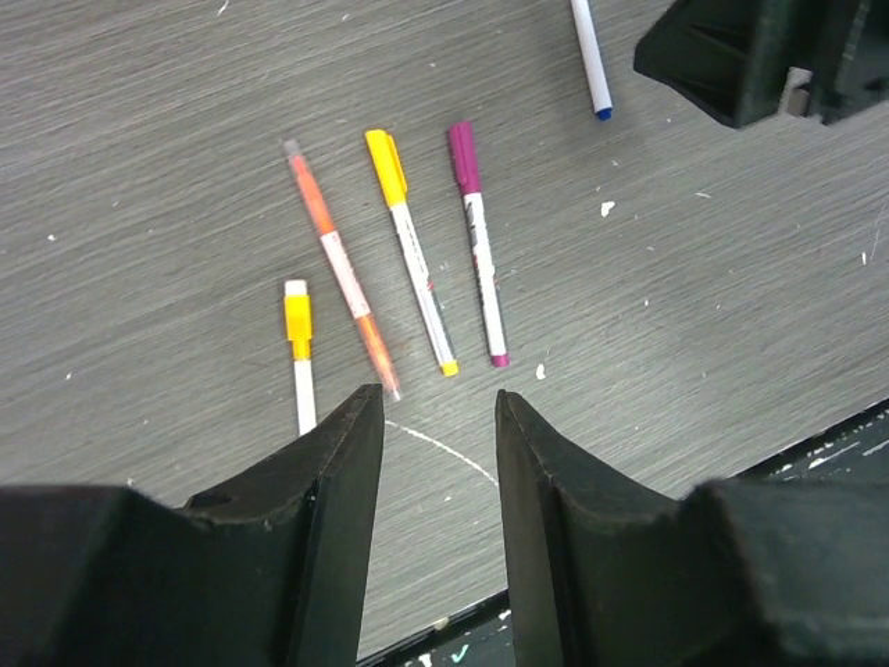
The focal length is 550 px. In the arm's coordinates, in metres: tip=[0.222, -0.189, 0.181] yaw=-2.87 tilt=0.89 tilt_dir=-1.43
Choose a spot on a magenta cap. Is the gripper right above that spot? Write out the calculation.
Magenta cap: at (461, 132)
Where the gripper would land: (393, 365)
Gap right in the picture: about 0.035 m
Gap up in the picture: about 0.129 m
Picture right, in the arm's axes = (cos(yaw), sin(yaw)) = (cos(-2.87), sin(-2.87)) = (-0.963, -0.268)
Picture up, in the arm's axes = (-sin(yaw), cos(yaw)) = (0.268, -0.963)
Move = gap right * picture right + gap up * picture up = 0.035 * (-0.963, -0.268) + 0.129 * (0.268, -0.963) = (0.001, -0.134) m
New position = tip + move = (0.222, -0.189) + (0.001, -0.134) = (0.223, -0.323) m
Length of the move = sqrt(0.001^2 + (-0.134)^2) = 0.134 m
Lined up (within 0.02 m)? 0.134 >= 0.02, so no
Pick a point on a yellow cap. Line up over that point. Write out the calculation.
Yellow cap: at (384, 152)
Where the gripper would land: (393, 365)
Gap right in the picture: about -0.007 m
Gap up in the picture: about 0.116 m
Picture right, in the arm's axes = (cos(yaw), sin(yaw)) = (cos(-2.87), sin(-2.87)) = (-0.963, -0.268)
Picture up, in the arm's axes = (-sin(yaw), cos(yaw)) = (0.268, -0.963)
Move = gap right * picture right + gap up * picture up = -0.007 * (-0.963, -0.268) + 0.116 * (0.268, -0.963) = (0.038, -0.110) m
New position = tip + move = (0.222, -0.189) + (0.038, -0.110) = (0.260, -0.299) m
Length of the move = sqrt(0.038^2 + (-0.110)^2) = 0.116 m
Lined up before the move (within 0.02 m)? 0.116 >= 0.02, so no
